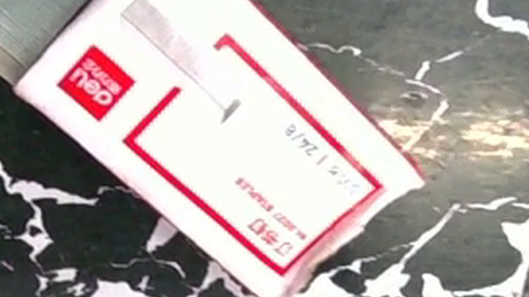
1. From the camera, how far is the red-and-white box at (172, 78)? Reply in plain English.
The range from the camera to the red-and-white box at (172, 78) is 13.2 cm.
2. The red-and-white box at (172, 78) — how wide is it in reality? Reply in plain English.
The width across the red-and-white box at (172, 78) works out to 3.8 cm.
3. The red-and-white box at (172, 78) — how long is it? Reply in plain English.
The estimated length of the red-and-white box at (172, 78) is 6.4 cm.
